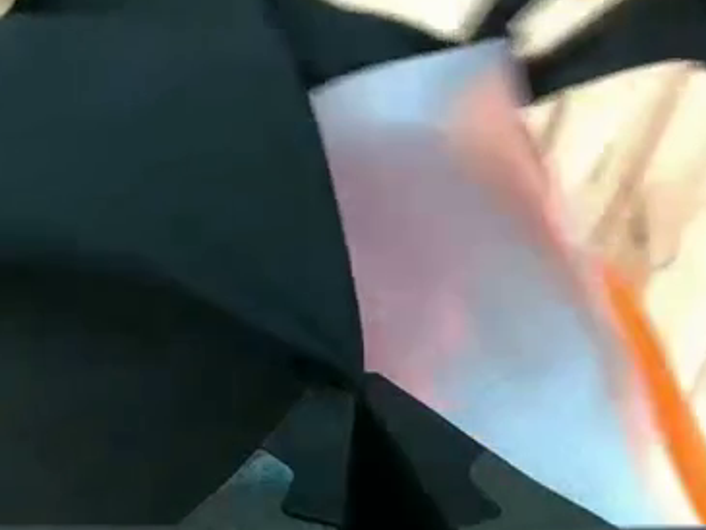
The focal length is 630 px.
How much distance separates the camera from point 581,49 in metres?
0.176

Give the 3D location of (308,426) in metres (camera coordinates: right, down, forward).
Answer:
(-0.006, 0.021, 0.080)

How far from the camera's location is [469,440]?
0.257 ft

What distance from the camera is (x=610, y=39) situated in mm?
171

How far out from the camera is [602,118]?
0.432m

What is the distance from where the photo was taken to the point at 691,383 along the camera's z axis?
0.402 metres

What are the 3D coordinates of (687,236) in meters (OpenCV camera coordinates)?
(0.218, -0.018, 0.430)

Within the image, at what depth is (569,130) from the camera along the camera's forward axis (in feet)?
1.380

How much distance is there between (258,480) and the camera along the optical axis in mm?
65

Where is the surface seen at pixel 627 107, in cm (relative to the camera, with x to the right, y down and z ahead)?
(18.3, -10.6, 44.1)

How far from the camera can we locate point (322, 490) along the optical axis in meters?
0.063

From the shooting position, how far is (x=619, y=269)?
0.406m

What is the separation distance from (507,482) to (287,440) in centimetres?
2.6
